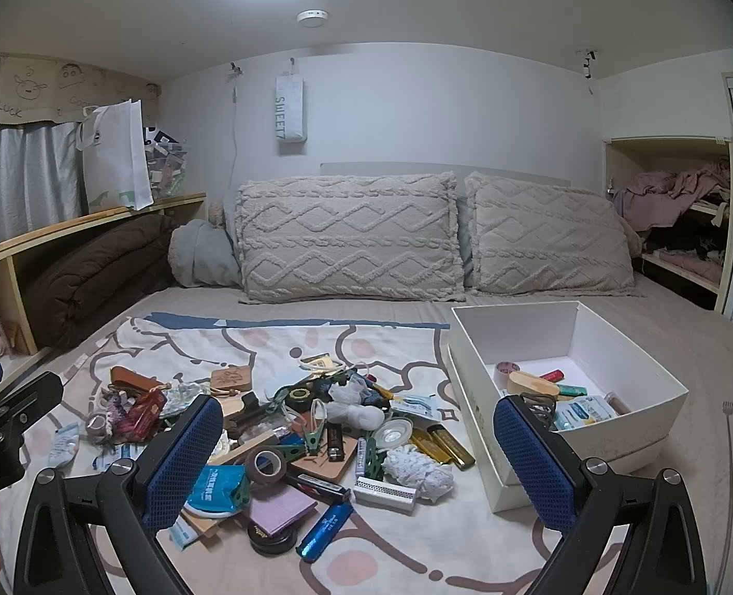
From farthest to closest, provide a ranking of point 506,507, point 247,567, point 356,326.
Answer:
point 356,326, point 506,507, point 247,567

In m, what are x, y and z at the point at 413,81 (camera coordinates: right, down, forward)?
(0.202, -0.925, 1.130)

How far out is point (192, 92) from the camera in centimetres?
113.8

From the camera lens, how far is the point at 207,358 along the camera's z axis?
0.569 m

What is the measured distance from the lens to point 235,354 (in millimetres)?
581

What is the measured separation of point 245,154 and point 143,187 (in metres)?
0.543

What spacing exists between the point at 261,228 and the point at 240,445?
676 mm

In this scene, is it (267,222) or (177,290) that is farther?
(177,290)

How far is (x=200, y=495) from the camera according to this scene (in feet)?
0.830

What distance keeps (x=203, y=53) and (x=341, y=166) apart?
83.8 cm

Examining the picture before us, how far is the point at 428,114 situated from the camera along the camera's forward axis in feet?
3.879

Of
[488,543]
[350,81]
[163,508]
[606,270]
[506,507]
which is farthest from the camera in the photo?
[350,81]

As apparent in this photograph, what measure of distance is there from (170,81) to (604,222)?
6.653 ft

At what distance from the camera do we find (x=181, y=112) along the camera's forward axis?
1.174 metres

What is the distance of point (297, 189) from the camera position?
0.908 meters

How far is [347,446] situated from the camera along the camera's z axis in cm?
36.0

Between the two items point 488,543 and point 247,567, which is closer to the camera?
point 247,567

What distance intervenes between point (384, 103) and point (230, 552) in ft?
4.747

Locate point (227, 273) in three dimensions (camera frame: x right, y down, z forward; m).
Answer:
(-0.454, -0.082, 0.978)

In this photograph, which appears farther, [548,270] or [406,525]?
[548,270]

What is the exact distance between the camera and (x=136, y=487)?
0.055 m

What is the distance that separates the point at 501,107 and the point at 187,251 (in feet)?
4.567

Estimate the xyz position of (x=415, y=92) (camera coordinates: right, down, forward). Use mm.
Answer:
(212, -872, 1148)
